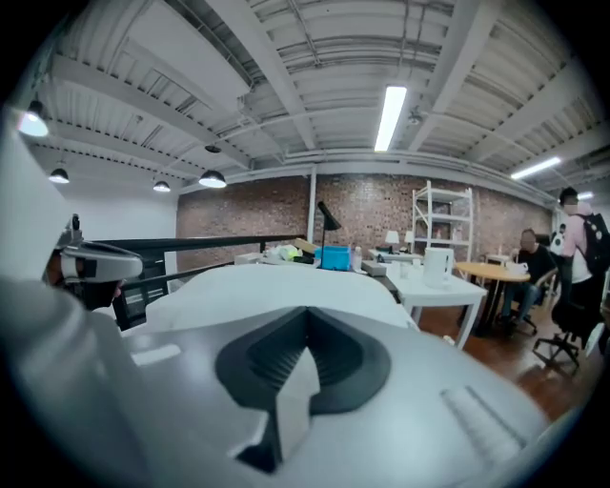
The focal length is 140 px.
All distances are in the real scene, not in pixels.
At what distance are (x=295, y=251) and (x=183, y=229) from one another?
6034mm

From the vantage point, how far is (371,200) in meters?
2.802

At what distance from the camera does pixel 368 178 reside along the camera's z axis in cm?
281.3

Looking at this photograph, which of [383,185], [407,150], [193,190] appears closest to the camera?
[407,150]

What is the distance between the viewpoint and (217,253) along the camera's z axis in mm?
4036

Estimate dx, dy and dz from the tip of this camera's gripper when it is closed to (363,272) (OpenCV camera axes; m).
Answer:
(0.450, 0.221, 0.954)

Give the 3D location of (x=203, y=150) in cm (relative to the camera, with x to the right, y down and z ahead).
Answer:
(-262.6, -221.0, 285.0)

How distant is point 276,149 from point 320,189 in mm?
1396

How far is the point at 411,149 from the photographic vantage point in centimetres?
201.9

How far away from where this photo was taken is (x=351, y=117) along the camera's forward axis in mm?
1938

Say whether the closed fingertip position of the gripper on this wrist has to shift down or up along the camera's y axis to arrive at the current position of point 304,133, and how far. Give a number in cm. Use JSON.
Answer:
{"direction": "up", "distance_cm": 182.5}

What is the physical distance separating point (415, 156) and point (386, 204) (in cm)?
111.5

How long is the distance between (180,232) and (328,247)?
623.1 centimetres

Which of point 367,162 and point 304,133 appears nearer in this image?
point 304,133

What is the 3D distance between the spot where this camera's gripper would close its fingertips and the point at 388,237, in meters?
2.324

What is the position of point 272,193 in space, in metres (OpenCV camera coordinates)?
(-0.875, -1.110, 3.479)

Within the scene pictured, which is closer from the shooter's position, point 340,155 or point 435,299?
point 435,299

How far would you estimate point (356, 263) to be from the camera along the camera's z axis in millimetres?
1139

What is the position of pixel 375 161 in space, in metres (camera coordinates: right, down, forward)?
(1.477, -1.635, 2.733)

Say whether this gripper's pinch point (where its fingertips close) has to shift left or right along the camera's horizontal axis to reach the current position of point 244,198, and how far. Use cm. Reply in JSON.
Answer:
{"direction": "left", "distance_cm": 172.1}

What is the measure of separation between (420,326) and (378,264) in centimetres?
122.7

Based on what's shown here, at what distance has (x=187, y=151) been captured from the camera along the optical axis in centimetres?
271.3

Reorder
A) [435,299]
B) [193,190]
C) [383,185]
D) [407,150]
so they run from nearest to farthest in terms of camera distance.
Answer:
[435,299]
[407,150]
[383,185]
[193,190]

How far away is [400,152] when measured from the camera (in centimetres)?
213.9

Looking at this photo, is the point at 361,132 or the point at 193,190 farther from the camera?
the point at 193,190

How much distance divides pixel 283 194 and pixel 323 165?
3.840 ft

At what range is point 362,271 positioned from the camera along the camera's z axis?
1.074 meters
